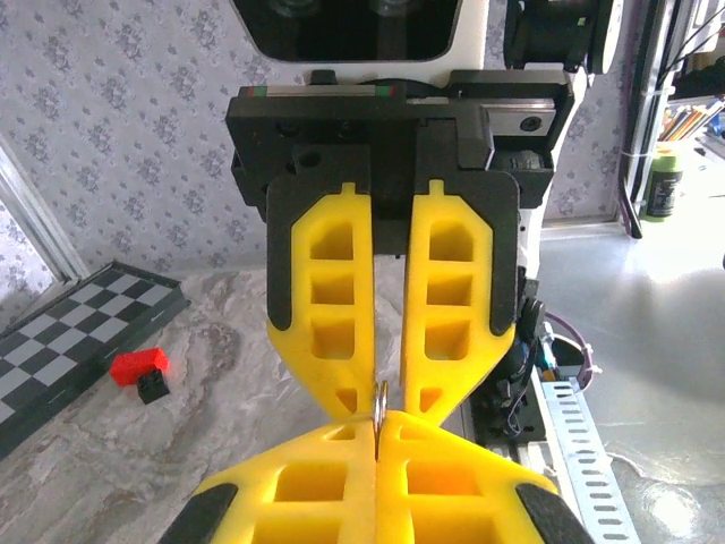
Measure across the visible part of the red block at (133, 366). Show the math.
Actual size ≈ 6.8 cm
Endpoints: (112, 374), (165, 356)
Size in pixels = √((165 - 112)² + (374 - 356)²) = 56 px
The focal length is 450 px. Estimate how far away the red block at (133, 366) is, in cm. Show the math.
Depth = focal length · actual size / size in pixels = 450 · 6.8 / 56 = 54.6 cm
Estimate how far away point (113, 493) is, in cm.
45.5
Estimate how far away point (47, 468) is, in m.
0.491
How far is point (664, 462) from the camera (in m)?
0.404
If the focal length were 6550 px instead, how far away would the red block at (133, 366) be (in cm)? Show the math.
Depth = focal length · actual size / size in pixels = 6550 · 6.8 / 56 = 795.4 cm
